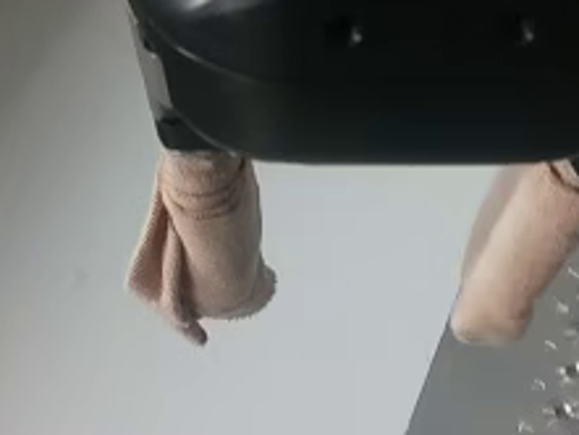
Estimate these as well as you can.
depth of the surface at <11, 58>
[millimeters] 1910 millimeters.
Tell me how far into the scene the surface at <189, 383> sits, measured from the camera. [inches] 48.3 inches.
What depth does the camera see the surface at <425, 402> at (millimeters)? About 354 millimeters from the camera.
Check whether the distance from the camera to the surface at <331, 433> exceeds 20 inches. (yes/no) yes
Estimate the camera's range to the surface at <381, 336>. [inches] I'd estimate 45.5 inches.
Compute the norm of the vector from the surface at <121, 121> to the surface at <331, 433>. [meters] Straight line: 0.825 meters.
